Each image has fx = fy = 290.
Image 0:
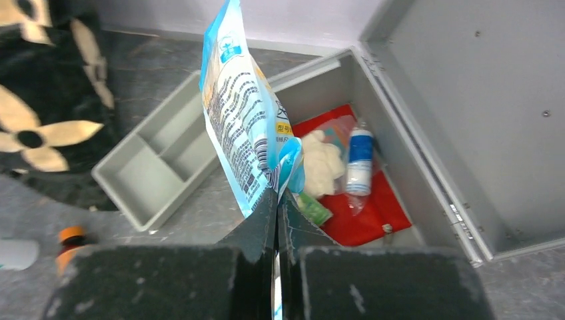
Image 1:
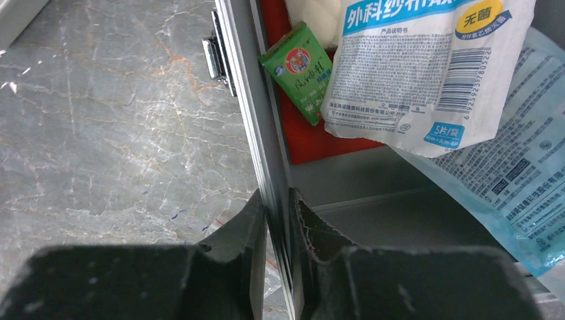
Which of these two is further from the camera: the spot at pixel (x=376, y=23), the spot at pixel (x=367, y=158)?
The spot at pixel (x=367, y=158)
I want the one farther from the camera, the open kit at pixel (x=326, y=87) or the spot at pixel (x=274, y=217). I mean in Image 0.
The open kit at pixel (x=326, y=87)
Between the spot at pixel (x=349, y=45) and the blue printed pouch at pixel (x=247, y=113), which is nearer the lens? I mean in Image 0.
The blue printed pouch at pixel (x=247, y=113)
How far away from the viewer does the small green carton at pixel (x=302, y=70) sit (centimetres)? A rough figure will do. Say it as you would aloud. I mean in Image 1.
Seventeen centimetres
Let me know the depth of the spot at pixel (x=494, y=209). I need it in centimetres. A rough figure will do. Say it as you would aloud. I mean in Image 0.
Twenty-five centimetres
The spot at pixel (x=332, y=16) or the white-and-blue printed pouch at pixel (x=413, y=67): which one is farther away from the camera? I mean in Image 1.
The spot at pixel (x=332, y=16)
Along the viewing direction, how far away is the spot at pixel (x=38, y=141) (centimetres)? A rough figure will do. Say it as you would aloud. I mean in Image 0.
Forty-two centimetres
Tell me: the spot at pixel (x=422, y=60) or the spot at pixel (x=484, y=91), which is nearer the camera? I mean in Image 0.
The spot at pixel (x=484, y=91)
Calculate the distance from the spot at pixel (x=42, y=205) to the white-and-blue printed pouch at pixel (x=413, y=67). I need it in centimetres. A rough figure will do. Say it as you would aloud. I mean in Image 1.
Thirty-one centimetres
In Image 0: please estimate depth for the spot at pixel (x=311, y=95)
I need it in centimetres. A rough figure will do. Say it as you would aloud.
Thirty-seven centimetres
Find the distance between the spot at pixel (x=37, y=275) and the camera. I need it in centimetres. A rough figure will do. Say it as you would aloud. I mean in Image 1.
Three centimetres
